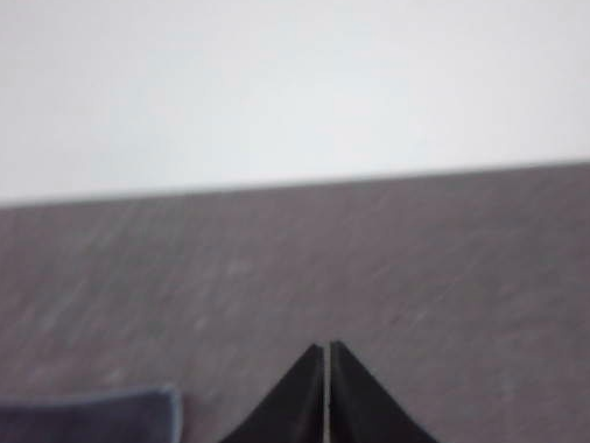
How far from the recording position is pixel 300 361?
0.370 feet

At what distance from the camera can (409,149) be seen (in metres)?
0.702

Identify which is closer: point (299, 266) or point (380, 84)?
point (299, 266)

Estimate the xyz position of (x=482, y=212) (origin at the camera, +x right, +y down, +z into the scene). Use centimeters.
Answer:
(22.3, -1.1, 61.9)

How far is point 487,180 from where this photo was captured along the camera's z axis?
2.249 feet

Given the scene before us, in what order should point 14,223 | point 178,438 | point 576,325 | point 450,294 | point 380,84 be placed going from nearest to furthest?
point 178,438
point 576,325
point 450,294
point 380,84
point 14,223

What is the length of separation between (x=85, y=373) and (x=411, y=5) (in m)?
0.515

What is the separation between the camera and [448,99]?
0.662 m

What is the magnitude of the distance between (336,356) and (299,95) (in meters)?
0.587

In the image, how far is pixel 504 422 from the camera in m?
0.377

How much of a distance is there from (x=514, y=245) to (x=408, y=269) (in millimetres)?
121

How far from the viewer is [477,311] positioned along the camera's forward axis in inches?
18.77

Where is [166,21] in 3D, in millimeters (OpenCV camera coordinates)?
(-152, -237, 644)

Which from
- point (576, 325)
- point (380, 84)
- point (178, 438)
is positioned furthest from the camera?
point (380, 84)

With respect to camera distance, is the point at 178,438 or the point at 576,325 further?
the point at 576,325

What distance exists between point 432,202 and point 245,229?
9.27 inches

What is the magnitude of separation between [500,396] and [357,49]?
1.408 ft

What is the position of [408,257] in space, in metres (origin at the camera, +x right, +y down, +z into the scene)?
(0.122, 0.038, 0.561)

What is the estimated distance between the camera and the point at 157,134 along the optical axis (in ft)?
2.372

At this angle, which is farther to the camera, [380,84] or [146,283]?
[380,84]

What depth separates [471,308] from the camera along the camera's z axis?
48.2 cm

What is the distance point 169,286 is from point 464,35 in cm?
44.4

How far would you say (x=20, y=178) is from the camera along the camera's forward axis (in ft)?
2.537
